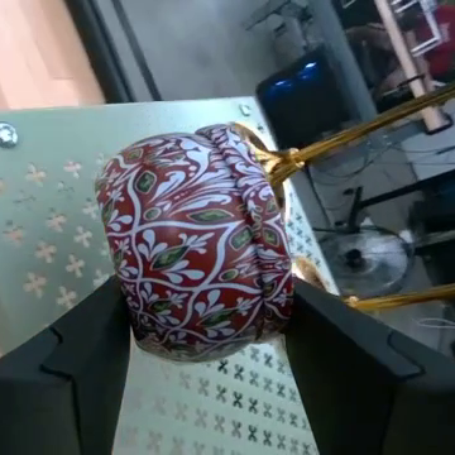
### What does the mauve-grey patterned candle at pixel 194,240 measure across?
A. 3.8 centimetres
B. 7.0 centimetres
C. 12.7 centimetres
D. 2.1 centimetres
A

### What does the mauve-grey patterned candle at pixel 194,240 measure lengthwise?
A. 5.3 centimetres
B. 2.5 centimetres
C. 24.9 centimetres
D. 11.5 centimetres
A

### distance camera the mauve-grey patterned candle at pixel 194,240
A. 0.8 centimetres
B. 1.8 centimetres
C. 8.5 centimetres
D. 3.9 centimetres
C

